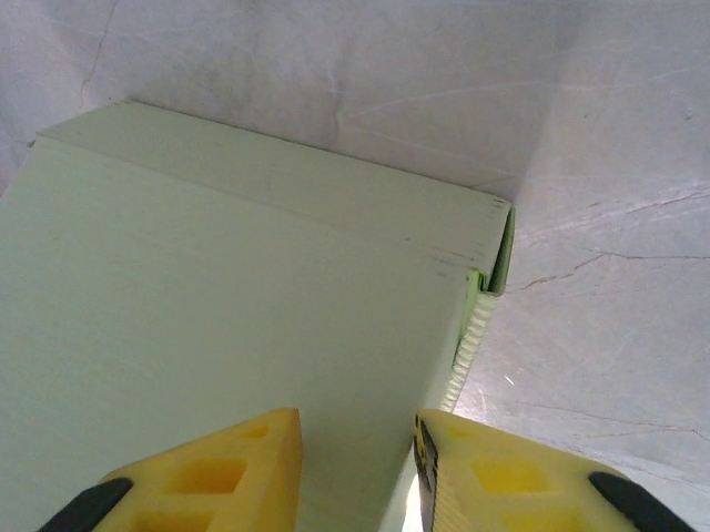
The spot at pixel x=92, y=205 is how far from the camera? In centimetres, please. Approximately 12.6 centimetres.
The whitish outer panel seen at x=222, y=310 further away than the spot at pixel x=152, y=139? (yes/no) no
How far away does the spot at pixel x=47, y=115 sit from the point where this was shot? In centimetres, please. Close to 19.7 centimetres.
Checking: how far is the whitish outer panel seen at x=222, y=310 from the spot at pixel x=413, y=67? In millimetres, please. Somewhere around 81 millimetres.
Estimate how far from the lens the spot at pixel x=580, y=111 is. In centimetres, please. It's about 10.6 centimetres away.
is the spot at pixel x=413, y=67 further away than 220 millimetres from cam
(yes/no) no
